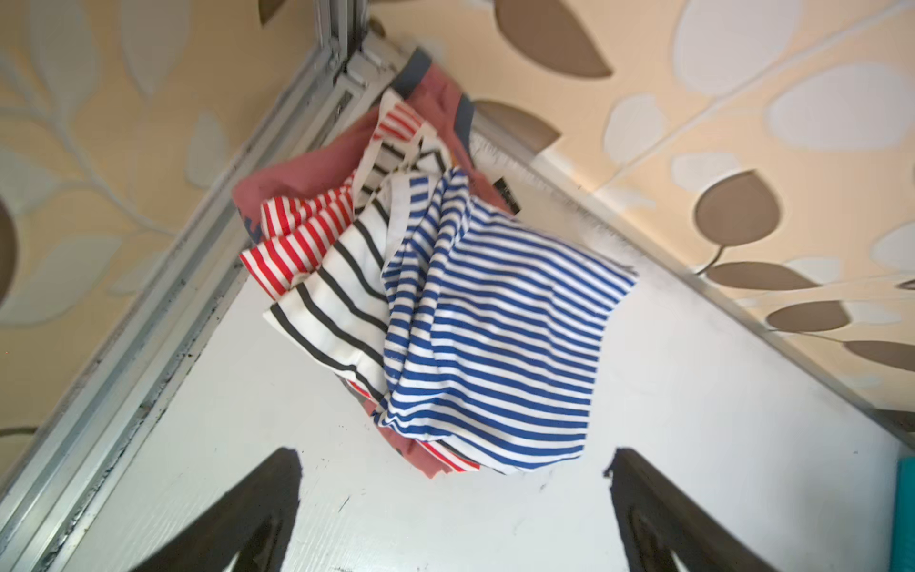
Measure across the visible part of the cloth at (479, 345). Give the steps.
Actual size ≈ 16.6 cm
Edge pixels: (448, 446), (518, 222)
Size in the image = √((518 − 448)² + (446 − 222)²) = 235 px
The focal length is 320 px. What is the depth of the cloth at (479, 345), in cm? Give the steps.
Distance = focal length × actual size ÷ size in the image = 320 × 16.6 ÷ 235 = 22.6 cm
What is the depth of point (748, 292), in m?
0.431
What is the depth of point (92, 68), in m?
0.152
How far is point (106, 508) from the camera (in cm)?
21.2
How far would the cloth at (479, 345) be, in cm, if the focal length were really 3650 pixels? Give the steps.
Distance = focal length × actual size ÷ size in the image = 3650 × 16.6 ÷ 235 = 257.8 cm
